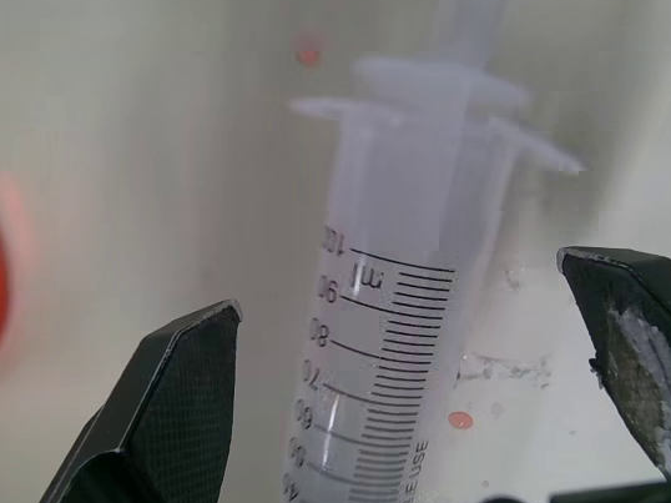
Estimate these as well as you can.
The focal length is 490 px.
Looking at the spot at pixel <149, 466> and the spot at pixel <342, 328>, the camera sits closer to the spot at pixel <149, 466>.
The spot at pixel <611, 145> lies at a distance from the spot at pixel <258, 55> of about 84 mm.
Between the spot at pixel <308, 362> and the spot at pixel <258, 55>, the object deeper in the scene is the spot at pixel <258, 55>.
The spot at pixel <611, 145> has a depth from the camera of 108 mm.
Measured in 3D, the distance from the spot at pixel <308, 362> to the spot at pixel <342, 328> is 11 mm.
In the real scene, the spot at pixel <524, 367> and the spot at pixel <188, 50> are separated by 114 mm, point to point.
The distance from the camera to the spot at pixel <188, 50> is 122 mm.
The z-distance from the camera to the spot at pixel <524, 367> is 120 mm.
